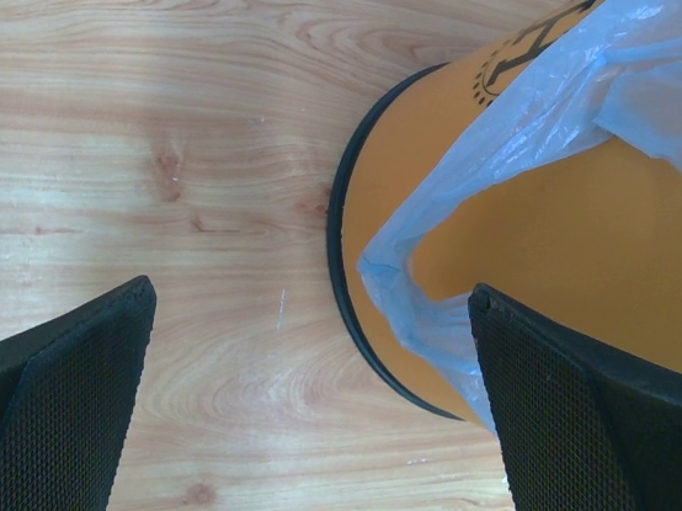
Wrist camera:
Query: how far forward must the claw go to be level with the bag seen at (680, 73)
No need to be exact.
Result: approx. 36mm
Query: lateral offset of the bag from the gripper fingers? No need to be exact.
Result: right: 95mm
